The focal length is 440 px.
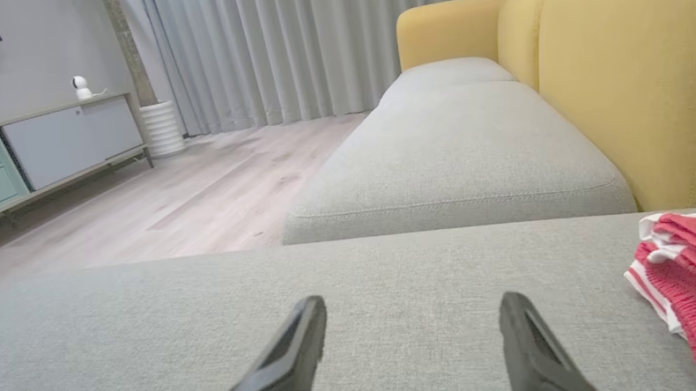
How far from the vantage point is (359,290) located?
0.344m

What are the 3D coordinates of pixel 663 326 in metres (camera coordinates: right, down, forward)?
(0.190, 0.076, 0.230)

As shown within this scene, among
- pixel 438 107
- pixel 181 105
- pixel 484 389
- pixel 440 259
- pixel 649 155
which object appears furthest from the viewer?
pixel 181 105

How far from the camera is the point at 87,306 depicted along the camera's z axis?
17.38 inches

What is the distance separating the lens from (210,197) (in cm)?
220.2

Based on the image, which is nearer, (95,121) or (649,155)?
(649,155)

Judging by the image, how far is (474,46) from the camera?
8.858 ft

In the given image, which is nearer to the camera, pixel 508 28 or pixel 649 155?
pixel 649 155

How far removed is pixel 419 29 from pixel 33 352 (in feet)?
9.127

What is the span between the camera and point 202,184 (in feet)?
8.136

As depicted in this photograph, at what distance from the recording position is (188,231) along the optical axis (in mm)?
1800

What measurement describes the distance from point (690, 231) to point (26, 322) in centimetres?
55.2

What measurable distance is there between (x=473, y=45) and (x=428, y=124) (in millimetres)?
1943

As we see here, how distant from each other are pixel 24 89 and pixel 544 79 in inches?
112.77

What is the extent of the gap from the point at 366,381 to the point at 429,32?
282.0 centimetres

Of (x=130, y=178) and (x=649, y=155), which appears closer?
(x=649, y=155)

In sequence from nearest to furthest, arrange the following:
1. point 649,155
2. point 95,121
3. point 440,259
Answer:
point 440,259 < point 649,155 < point 95,121

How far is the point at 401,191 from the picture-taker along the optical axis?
0.675 m

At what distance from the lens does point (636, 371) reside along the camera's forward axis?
204mm

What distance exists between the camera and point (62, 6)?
10.509 feet

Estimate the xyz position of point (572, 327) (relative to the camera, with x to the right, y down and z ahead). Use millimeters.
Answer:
(139, 80, 246)

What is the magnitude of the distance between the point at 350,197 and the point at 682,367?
21.16 inches

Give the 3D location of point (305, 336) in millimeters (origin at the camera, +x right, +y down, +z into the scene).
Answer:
(-10, 31, 93)
